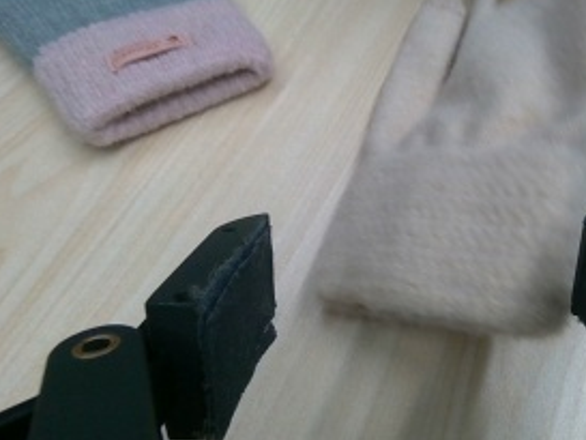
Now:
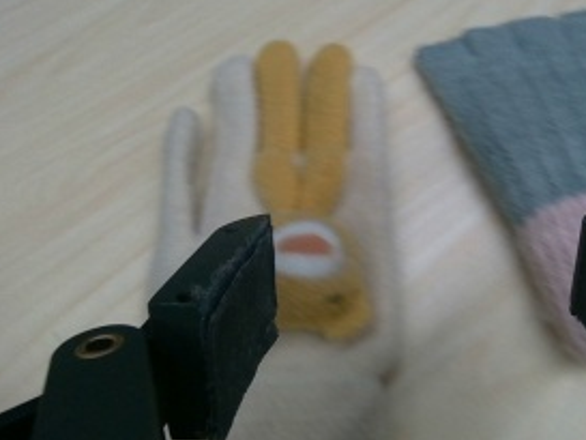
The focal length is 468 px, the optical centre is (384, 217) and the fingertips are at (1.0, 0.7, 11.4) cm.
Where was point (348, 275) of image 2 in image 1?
out of view
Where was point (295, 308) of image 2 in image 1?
out of view
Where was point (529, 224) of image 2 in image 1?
[35, 61]
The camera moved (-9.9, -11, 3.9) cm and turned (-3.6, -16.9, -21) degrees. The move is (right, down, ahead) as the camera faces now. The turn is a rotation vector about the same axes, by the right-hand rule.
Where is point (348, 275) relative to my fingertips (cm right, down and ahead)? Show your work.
Same point in image 1: out of view, so can't triangulate
Depth by eye ~ 15.2 cm
Right of the camera = (x - centre x) * depth / focal length = (348 - 384) * 15.2 / 468 = -1.2 cm
Down from the camera = (y - centre y) * depth / focal length = (275 - 217) * 15.2 / 468 = 1.9 cm
From the fingertips = (right, down, depth) - fingertips = (-1.2, 1.9, 15.2) - (1.0, 0.7, 11.4) = (-2.2, 1.2, 3.8) cm
Between the fingers? no
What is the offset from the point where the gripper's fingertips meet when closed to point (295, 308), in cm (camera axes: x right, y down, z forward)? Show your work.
Same point in image 1: out of view, so can't triangulate
Depth by eye ~ 14.4 cm
Right of the camera = (x - centre x) * depth / focal length = (295 - 384) * 14.4 / 468 = -2.7 cm
Down from the camera = (y - centre y) * depth / focal length = (308 - 217) * 14.4 / 468 = 2.8 cm
From the fingertips = (right, down, depth) - fingertips = (-2.7, 2.8, 14.4) - (1.0, 0.7, 11.4) = (-3.7, 2.1, 3.0) cm
Between the fingers? no
